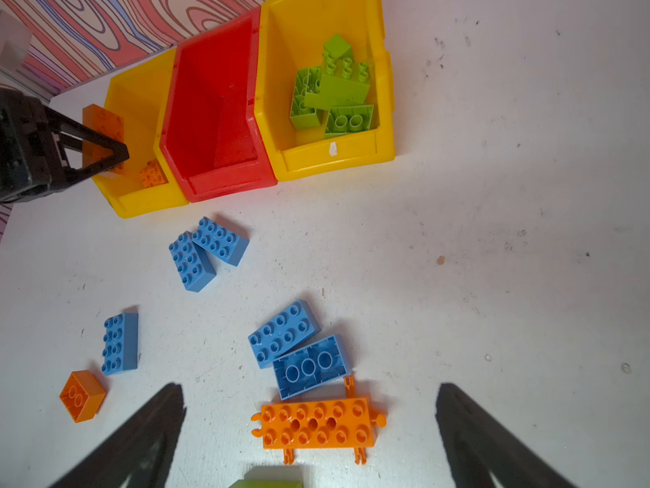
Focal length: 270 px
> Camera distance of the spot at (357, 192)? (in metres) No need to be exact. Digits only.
0.29
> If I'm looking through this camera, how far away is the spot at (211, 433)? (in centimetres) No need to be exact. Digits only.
27
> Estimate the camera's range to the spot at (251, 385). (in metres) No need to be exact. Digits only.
0.27
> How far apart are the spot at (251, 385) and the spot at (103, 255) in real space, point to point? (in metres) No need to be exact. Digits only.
0.30
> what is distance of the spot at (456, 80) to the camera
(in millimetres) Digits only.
294
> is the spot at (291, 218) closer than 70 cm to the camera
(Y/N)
Y
